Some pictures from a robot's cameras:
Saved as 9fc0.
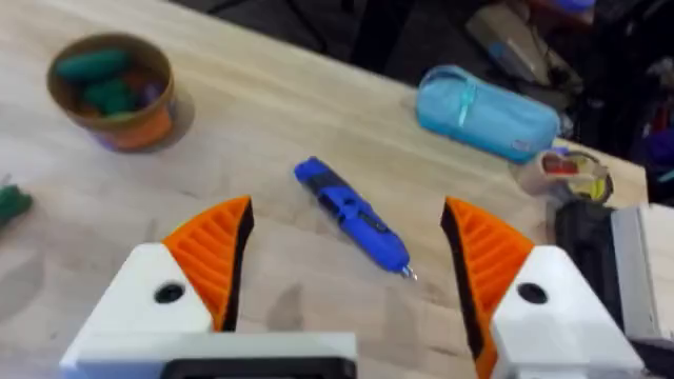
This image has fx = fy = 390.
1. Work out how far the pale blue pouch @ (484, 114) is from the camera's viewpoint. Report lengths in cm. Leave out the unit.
60.7
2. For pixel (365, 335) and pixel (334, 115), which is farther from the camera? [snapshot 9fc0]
pixel (334, 115)
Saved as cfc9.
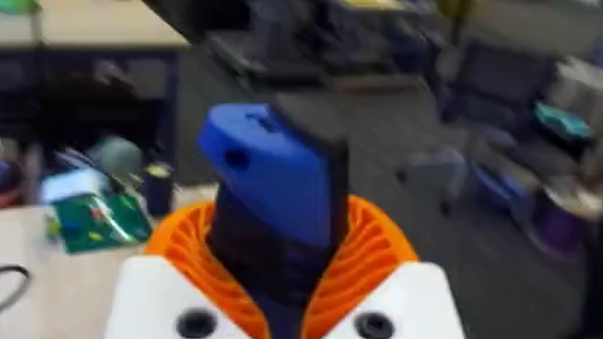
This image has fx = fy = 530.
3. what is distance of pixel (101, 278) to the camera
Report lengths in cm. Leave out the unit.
88.8
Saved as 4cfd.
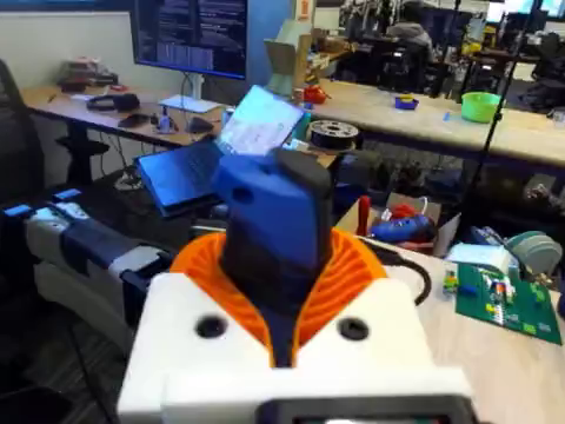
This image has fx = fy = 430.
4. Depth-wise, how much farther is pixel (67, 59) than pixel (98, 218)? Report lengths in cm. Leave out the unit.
59.2
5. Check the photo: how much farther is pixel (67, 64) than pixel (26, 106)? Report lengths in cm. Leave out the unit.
42.6
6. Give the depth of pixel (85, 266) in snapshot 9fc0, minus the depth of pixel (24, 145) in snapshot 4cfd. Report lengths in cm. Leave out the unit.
-133.0
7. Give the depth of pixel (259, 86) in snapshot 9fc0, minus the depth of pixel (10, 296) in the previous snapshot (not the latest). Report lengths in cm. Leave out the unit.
-17.8
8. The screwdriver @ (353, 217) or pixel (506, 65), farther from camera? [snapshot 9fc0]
pixel (506, 65)
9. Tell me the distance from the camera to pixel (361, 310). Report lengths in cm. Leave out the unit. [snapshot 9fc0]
51.5
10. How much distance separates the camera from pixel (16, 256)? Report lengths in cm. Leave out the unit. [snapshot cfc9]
88.9
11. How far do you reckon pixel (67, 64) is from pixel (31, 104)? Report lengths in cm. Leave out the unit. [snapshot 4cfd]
48.2
